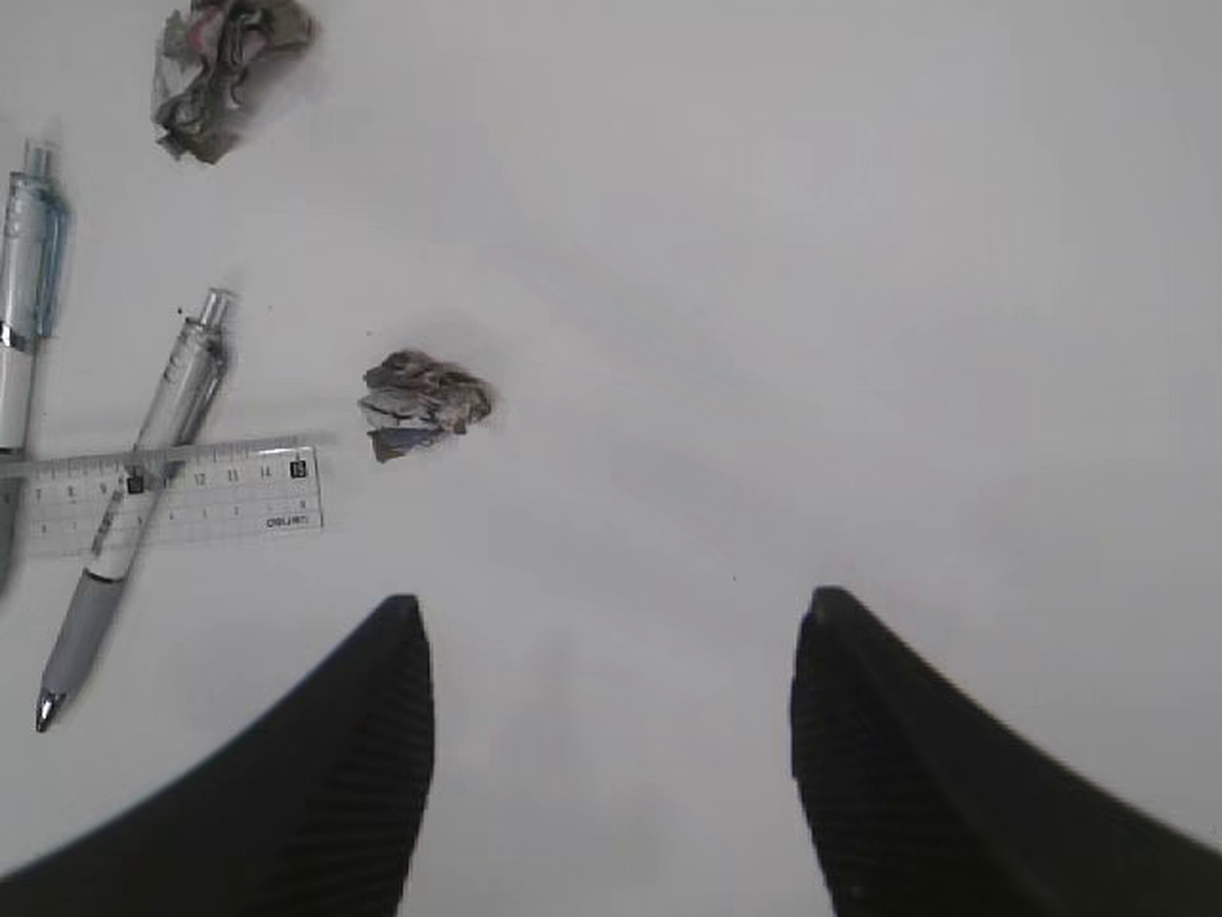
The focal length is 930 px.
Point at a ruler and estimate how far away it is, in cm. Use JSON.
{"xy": [252, 488], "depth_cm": 28.9}
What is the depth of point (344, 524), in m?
0.297
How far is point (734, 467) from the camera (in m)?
0.290
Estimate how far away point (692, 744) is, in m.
0.297
